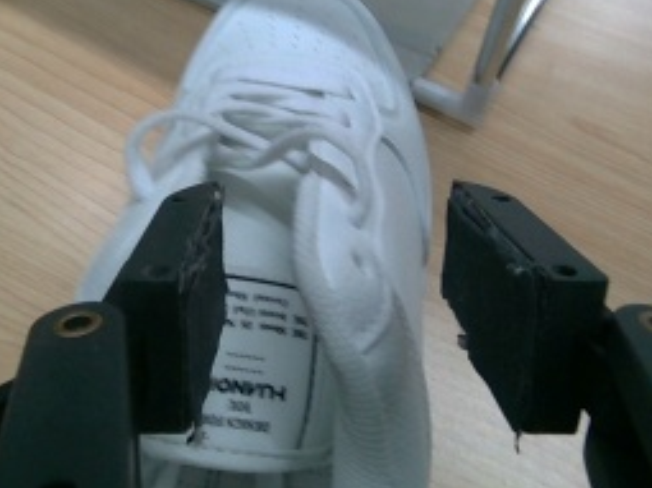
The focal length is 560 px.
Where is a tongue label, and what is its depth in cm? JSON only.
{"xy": [256, 410], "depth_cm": 13.1}
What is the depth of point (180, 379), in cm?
7.4
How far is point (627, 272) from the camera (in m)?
0.22
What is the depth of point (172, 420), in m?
0.07
